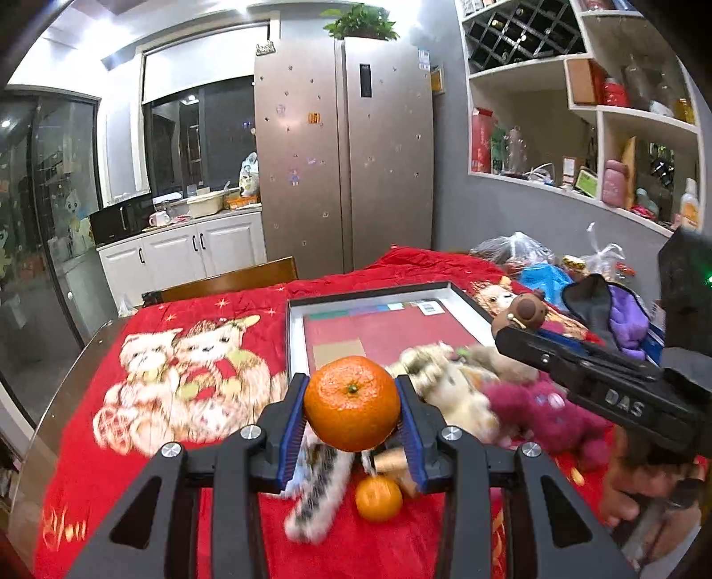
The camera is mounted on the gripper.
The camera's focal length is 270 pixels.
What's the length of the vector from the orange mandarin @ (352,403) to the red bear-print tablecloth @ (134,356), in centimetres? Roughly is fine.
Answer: I get 47 centimeters.
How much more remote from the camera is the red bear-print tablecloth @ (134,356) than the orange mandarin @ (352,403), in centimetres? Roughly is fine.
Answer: Roughly 27 centimeters farther from the camera.
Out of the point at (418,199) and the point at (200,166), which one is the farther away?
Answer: Looks like the point at (200,166).
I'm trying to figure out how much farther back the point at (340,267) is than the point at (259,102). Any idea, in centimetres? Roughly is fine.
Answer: Estimated 49 centimeters.
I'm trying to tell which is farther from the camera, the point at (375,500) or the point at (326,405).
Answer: That would be the point at (375,500).
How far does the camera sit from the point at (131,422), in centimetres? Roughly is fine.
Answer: Approximately 25 centimeters.
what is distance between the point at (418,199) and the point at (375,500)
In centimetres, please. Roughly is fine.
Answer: Roughly 140 centimeters.
